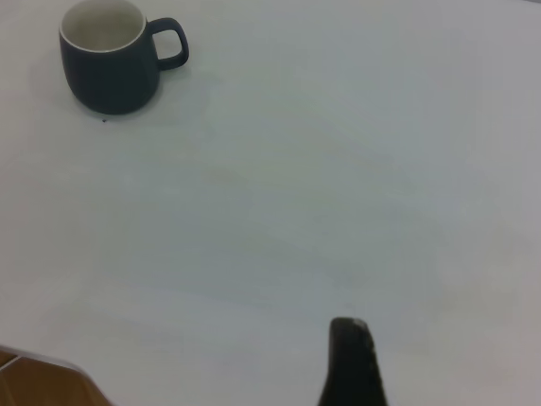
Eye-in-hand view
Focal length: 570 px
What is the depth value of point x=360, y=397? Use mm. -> 93 millimeters.
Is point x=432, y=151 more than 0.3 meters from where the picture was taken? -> Yes.
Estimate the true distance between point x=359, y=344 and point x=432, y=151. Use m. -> 0.504 meters.
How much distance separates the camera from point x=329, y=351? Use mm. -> 472 millimeters.
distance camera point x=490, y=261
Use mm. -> 531 millimeters.
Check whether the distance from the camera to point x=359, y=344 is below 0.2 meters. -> Yes.
